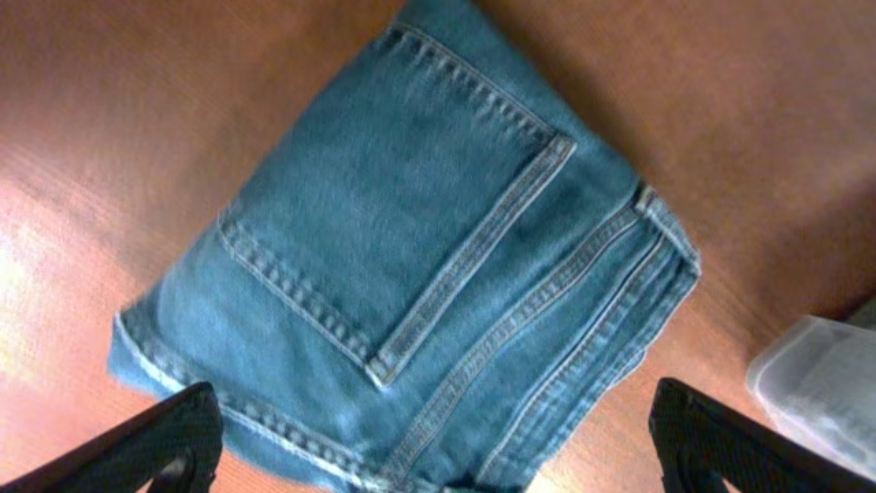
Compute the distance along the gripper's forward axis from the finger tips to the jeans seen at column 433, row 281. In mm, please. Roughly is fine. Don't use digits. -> one hundred thirteen millimetres
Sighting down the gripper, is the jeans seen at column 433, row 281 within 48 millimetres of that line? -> yes
